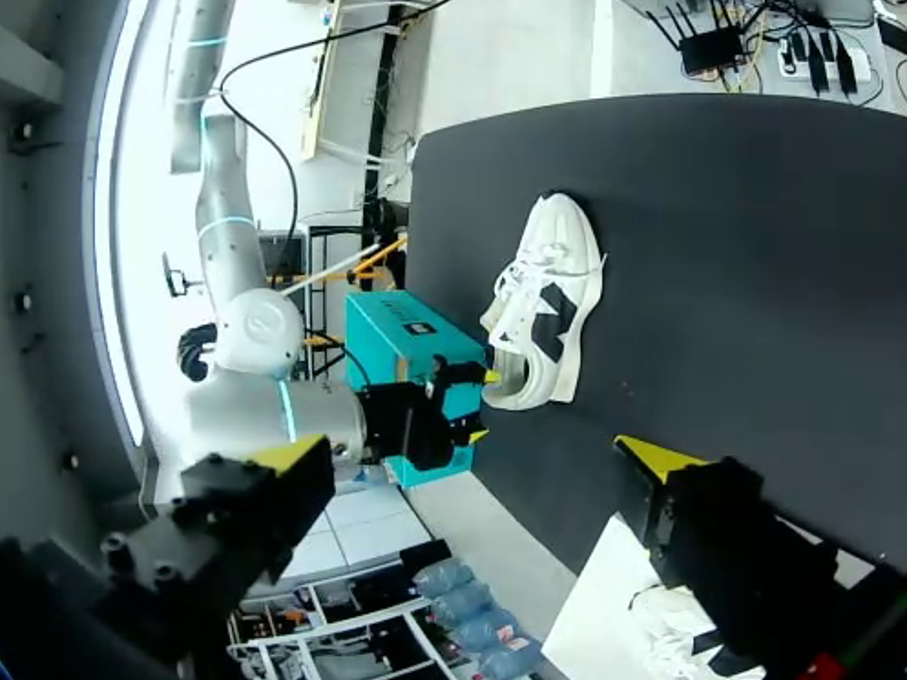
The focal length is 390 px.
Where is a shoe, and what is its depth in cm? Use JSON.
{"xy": [550, 288], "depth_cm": 47.2}
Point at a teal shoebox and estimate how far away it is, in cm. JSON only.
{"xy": [395, 334], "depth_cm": 70.5}
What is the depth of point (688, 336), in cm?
36.1
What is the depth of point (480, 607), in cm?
202.2
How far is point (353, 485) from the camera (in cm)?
325.6
